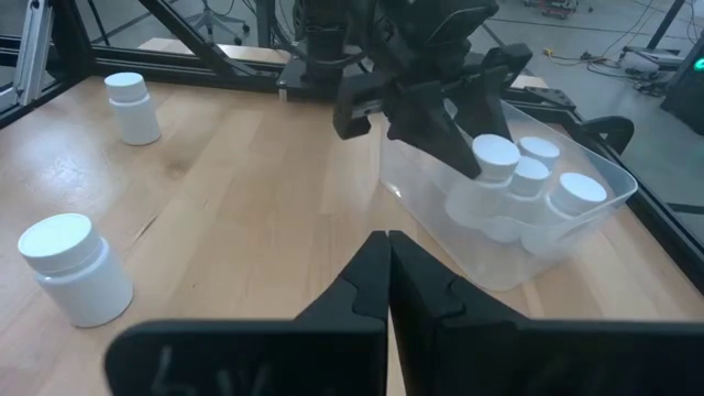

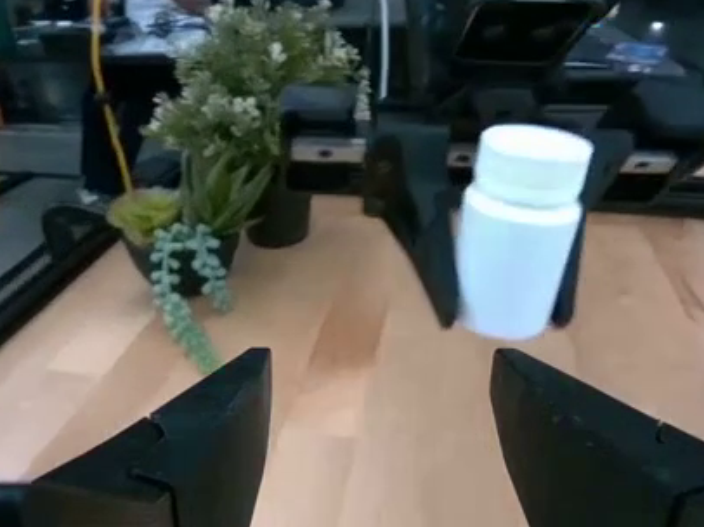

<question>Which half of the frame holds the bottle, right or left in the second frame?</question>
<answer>right</answer>
